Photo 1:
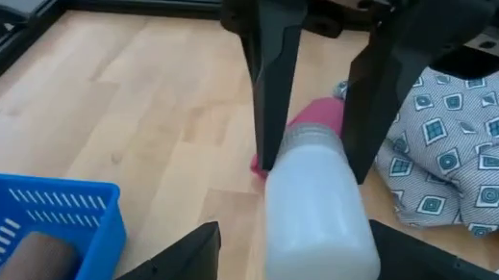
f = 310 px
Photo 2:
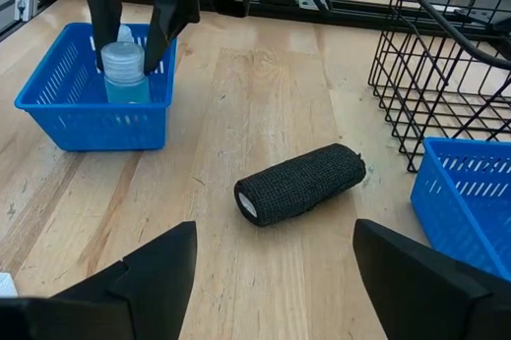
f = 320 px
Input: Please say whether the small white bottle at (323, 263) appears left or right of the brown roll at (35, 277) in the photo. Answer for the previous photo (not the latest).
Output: Right
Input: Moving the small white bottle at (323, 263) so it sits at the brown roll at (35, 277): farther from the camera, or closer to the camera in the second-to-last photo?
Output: Farther
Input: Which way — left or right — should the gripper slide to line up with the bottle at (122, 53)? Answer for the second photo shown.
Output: Left
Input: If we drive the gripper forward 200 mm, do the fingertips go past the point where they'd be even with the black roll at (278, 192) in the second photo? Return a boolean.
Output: True
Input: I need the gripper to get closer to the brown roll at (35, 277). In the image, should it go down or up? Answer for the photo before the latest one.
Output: Down
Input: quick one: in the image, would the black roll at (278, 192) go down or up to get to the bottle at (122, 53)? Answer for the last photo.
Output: Up
